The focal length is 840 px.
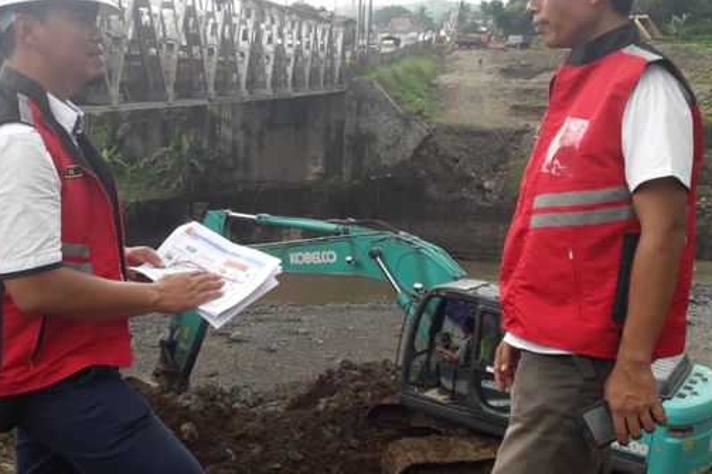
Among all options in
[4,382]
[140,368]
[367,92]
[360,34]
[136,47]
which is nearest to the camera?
[4,382]

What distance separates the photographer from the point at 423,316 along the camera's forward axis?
699 cm

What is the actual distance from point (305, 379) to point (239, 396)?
1.36 m

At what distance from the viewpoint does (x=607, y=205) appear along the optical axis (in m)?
2.16

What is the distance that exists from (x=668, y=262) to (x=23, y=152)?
1548 millimetres

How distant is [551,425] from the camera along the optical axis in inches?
87.9

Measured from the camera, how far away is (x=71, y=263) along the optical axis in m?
2.03

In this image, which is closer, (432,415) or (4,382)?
(4,382)

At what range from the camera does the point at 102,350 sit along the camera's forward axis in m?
2.09

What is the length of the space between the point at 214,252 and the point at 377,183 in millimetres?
22626

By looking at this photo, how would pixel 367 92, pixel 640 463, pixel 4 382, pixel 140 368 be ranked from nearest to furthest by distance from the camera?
pixel 4 382, pixel 640 463, pixel 140 368, pixel 367 92

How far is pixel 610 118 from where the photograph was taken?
2.13 metres

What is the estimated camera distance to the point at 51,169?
6.34ft

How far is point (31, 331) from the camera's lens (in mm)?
1988

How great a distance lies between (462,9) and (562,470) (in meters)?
75.2

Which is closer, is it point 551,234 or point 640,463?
point 551,234

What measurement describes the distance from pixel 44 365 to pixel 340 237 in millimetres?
5681

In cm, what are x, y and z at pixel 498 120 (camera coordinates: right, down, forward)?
(450, -367, 2716)

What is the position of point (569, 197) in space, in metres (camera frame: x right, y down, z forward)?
(0.54, -0.10, 2.20)

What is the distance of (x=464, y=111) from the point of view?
2843 centimetres

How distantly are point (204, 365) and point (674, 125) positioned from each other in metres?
10.2

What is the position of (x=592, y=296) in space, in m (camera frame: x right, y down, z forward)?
(0.60, 0.15, 2.18)

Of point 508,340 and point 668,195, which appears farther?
point 508,340
